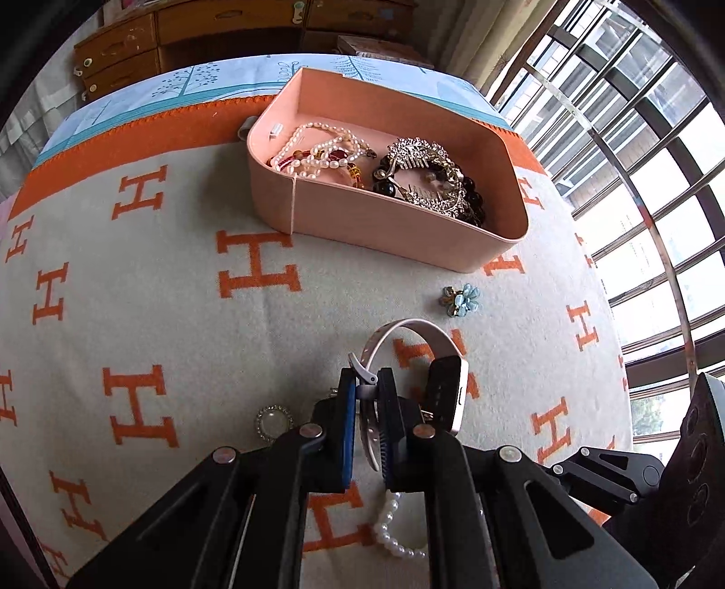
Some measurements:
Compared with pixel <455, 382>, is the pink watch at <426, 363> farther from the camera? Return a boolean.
true
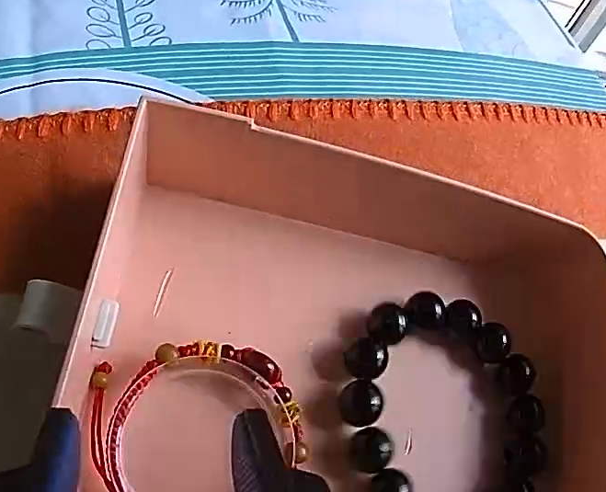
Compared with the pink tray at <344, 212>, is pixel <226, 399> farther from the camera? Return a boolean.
false
